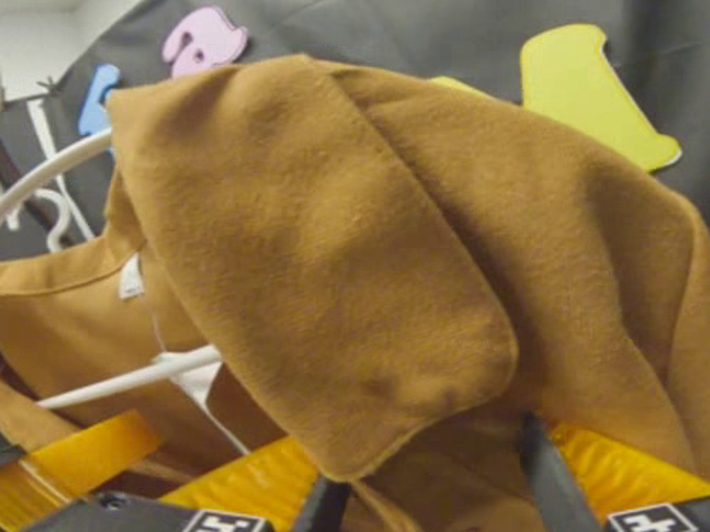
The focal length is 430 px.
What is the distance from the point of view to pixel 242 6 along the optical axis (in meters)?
0.62

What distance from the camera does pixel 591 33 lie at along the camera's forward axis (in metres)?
0.43

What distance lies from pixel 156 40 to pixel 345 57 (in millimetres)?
409

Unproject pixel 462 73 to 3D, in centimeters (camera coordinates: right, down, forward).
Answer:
(14.4, -32.8, 56.0)

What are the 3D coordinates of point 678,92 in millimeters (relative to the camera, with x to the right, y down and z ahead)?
(432, -294, 419)

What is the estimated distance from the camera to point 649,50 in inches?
16.00

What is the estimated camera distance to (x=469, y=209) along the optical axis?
4.18 inches

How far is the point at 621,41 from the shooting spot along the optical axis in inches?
16.57

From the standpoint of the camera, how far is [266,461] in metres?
0.11

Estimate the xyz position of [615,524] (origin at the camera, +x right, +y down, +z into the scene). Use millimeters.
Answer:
(50, 59, 58)

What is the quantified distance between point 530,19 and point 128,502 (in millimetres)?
670

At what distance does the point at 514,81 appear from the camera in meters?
0.53

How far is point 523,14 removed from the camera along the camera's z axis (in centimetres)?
46.6

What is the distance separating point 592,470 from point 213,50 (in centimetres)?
84.6

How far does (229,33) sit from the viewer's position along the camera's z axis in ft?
2.11

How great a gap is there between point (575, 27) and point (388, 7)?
0.28 m
